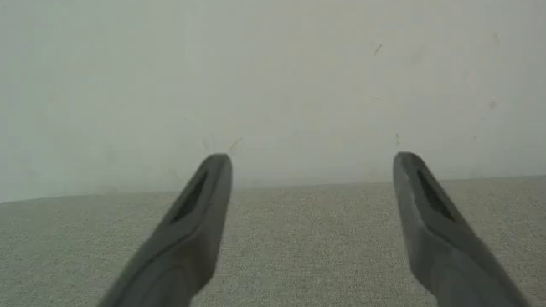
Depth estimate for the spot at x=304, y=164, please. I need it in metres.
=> That's 0.590 metres.
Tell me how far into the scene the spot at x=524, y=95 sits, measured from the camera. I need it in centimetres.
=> Close to 50.2 centimetres.
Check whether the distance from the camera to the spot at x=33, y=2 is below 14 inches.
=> No.
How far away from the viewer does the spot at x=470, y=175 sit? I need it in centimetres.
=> Maybe 56.8 centimetres.
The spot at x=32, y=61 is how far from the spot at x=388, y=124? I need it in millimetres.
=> Straight line: 470 millimetres.
